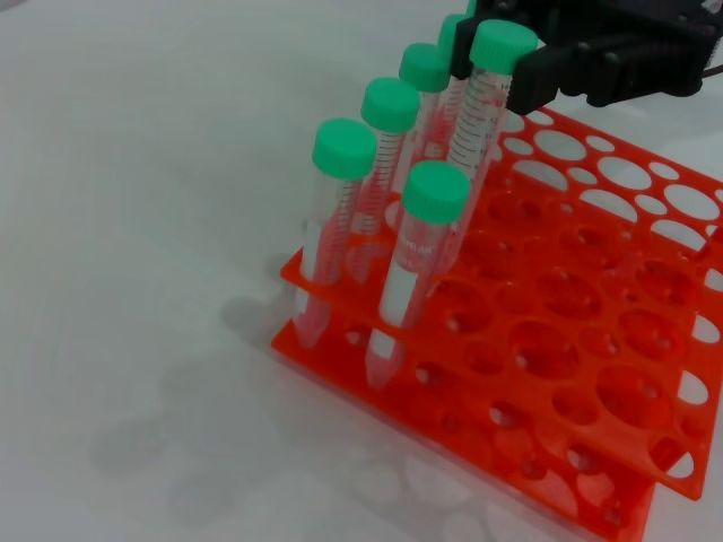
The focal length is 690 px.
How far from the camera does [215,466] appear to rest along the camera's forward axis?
0.256 m

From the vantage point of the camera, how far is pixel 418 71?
0.264m

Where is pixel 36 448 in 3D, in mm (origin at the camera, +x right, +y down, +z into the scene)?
(-113, 63, 249)

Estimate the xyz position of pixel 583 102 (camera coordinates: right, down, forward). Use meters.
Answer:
(0.169, -0.127, 0.510)

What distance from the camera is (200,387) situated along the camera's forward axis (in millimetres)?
278

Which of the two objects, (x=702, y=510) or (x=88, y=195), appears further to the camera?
(x=88, y=195)

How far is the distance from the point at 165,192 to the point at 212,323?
90mm

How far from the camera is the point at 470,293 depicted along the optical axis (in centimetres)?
28.0

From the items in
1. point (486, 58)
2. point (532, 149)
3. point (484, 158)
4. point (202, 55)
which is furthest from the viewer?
point (202, 55)

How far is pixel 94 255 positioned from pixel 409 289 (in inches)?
6.23

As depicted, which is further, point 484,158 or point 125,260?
point 125,260

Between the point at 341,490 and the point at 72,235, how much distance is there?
0.173 m

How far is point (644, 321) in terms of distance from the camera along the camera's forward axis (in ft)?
0.987

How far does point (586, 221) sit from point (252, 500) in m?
0.208

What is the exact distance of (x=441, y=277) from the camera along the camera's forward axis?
0.925 ft

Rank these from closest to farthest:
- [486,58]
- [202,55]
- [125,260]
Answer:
[486,58] < [125,260] < [202,55]

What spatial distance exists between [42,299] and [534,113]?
267 mm

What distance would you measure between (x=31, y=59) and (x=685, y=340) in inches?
15.18

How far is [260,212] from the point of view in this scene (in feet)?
1.175

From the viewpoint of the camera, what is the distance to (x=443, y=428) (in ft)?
0.913

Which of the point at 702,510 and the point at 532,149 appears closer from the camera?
the point at 702,510

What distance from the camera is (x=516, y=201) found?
1.113 ft

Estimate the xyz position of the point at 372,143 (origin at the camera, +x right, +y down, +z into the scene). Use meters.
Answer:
(0.006, -0.043, 0.225)
